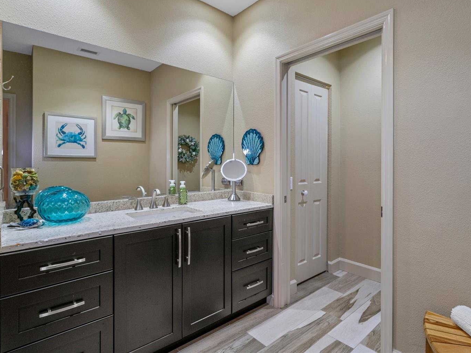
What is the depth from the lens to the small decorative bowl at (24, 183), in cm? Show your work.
Edge pixels: (9, 181), (39, 181)
Real size across the view ≈ 16.4 cm
Size in the image = 39 - 9 = 30 px
Focal length ≈ 250 px
Depth = focal length × real size / size in the image = 250 × 16.4 / 30 = 136.7 cm
